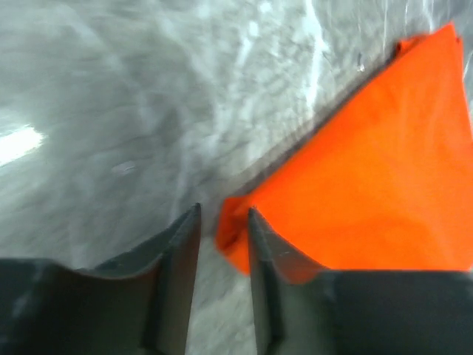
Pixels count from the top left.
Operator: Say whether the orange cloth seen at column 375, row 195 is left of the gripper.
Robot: No.
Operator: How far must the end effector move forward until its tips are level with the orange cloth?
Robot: 4.6 cm.
